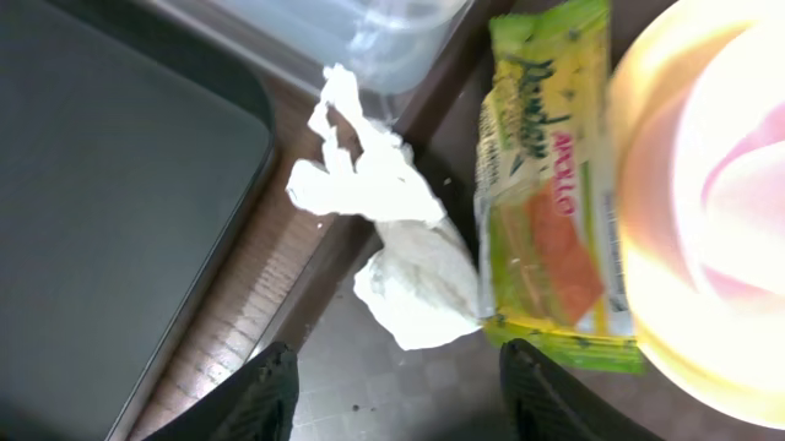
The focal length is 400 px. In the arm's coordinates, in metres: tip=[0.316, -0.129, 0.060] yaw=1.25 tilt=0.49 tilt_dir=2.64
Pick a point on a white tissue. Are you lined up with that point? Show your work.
White tissue: at (415, 282)
Spot straight below the gripper: (380, 319)
Offset right in the picture ≈ 0.012 m
Offset up in the picture ≈ 0.014 m
Picture right, in the arm's axes = (cos(yaw), sin(yaw)) = (cos(1.25), sin(1.25)) = (0.315, 0.949)
Picture up, in the arm's axes = (-sin(yaw), cos(yaw)) = (-0.949, 0.315)
Move = offset right · picture right + offset up · picture up = 0.012 · (0.315, 0.949) + 0.014 · (-0.949, 0.315) = (-0.010, 0.016) m
Goal = tip + move = (0.316, -0.129) + (-0.010, 0.016) = (0.306, -0.113) m
Length of the move = √((-0.010)² + 0.016²) = 0.019 m
Lined up (within 0.02 m)? 0.019 < 0.02, so yes
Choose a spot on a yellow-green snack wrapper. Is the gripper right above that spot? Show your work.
Yellow-green snack wrapper: at (546, 159)
Spot straight below the gripper: (380, 319)
Offset right in the picture ≈ 0.057 m
Offset up in the picture ≈ 0.057 m
Picture right, in the arm's axes = (cos(yaw), sin(yaw)) = (cos(1.25), sin(1.25)) = (0.315, 0.949)
Picture up, in the arm's axes = (-sin(yaw), cos(yaw)) = (-0.949, 0.315)
Move = offset right · picture right + offset up · picture up = 0.057 · (0.315, 0.949) + 0.057 · (-0.949, 0.315) = (-0.036, 0.072) m
Goal = tip + move = (0.316, -0.129) + (-0.036, 0.072) = (0.280, -0.057) m
Length of the move = √((-0.036)² + 0.072²) = 0.080 m
Lined up (within 0.02 m)? 0.080 ≥ 0.02, so no
